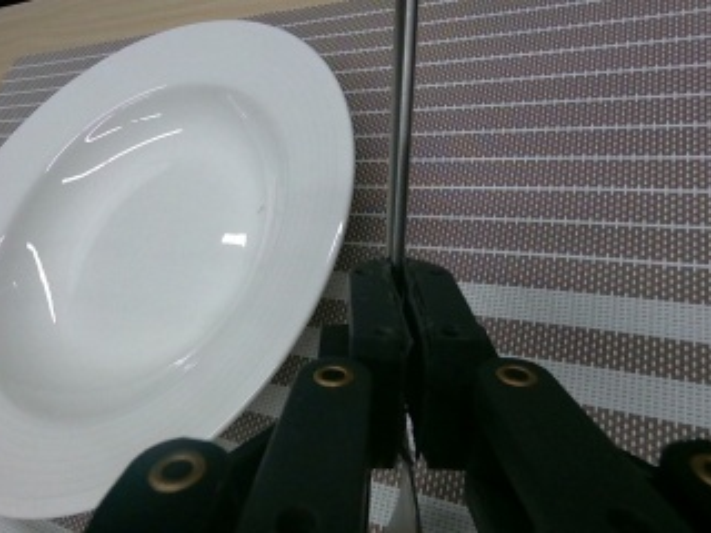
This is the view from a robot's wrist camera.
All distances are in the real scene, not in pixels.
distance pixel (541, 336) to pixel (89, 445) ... 5.8 in
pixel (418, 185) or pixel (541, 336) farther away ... pixel (418, 185)
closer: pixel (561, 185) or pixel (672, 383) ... pixel (672, 383)
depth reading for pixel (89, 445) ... 6.2 in
